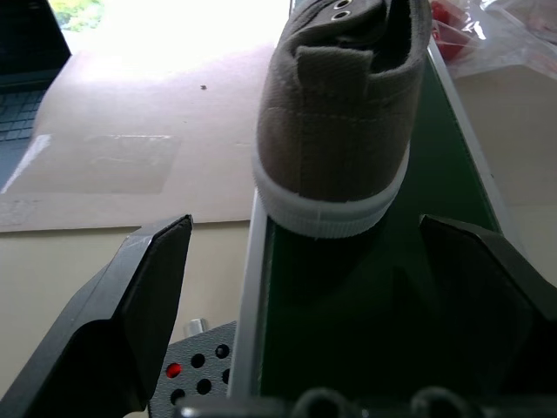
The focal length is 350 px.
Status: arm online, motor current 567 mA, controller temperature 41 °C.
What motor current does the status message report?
The reported motor current is 567 mA.
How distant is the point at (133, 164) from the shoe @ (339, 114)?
17.7 cm
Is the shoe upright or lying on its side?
Upright
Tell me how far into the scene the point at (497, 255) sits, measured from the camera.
7.0 cm
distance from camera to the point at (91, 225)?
19.2 cm
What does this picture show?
A grey-brown canvas shoe with a white sole sits on a dark green surface with a pale rim, with black gripper fingers in the foreground and part of a laptop at the upper left.
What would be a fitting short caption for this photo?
Canvas shoe between gripper fingers
